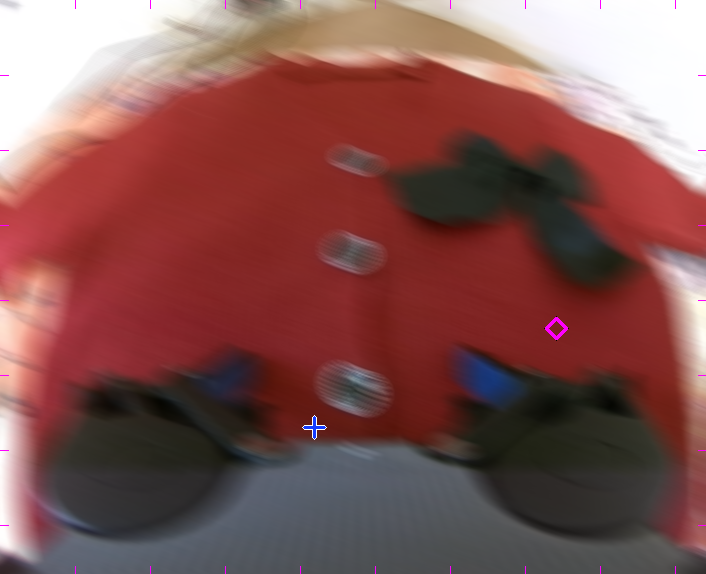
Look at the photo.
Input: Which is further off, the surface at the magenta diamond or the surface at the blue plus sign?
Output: The surface at the magenta diamond lies farther out.
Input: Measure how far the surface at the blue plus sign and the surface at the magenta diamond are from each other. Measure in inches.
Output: 5 inches
